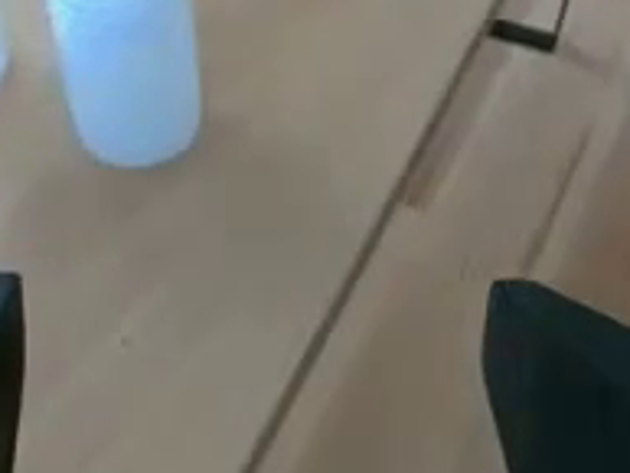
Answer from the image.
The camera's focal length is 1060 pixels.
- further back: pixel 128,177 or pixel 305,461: Pixel 305,461.
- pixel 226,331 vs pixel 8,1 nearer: Pixel 226,331.
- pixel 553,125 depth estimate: 18 inches.
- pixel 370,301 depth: 16 inches.
